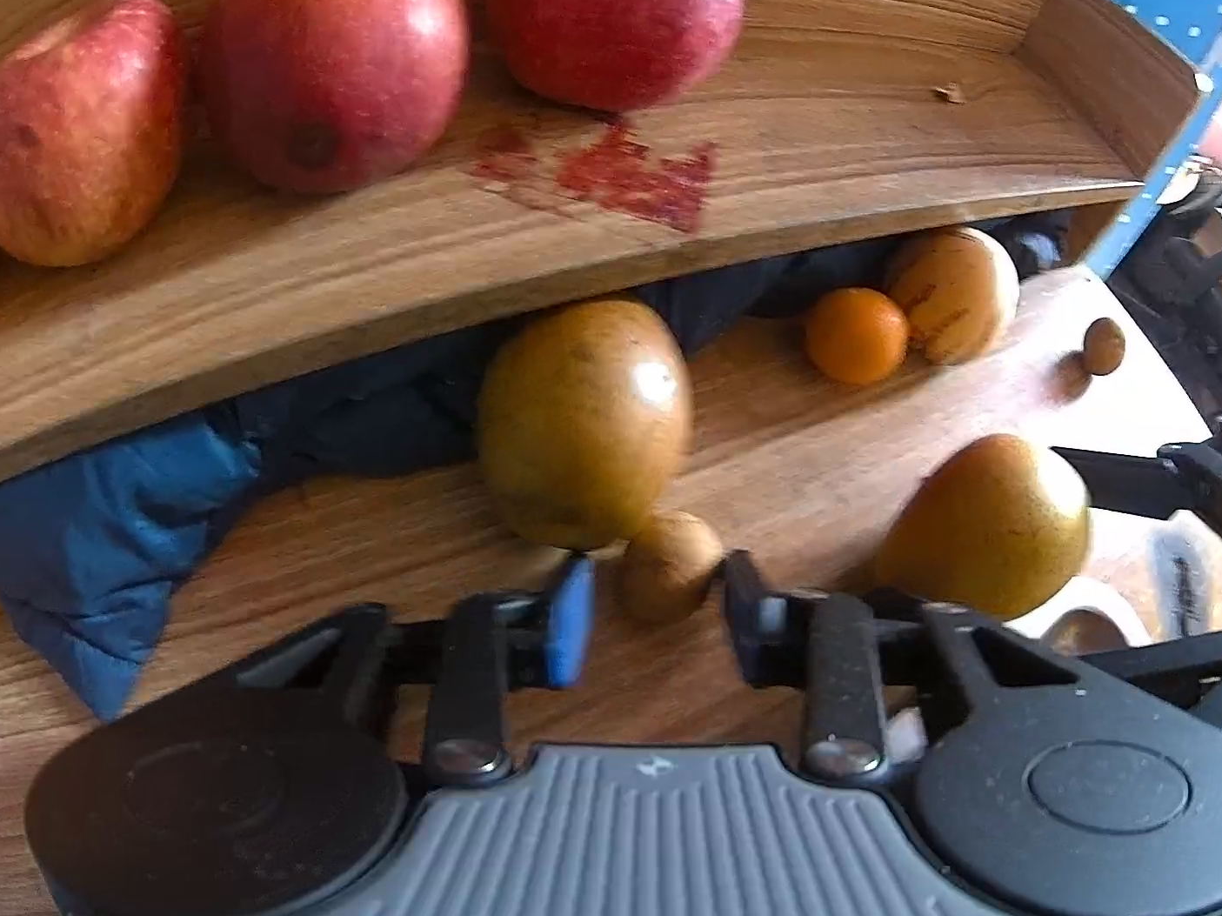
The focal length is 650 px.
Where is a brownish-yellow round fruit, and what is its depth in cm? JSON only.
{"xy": [585, 400], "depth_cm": 14.3}
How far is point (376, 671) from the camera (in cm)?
7.6
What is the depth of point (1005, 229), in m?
0.246
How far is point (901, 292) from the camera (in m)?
0.218
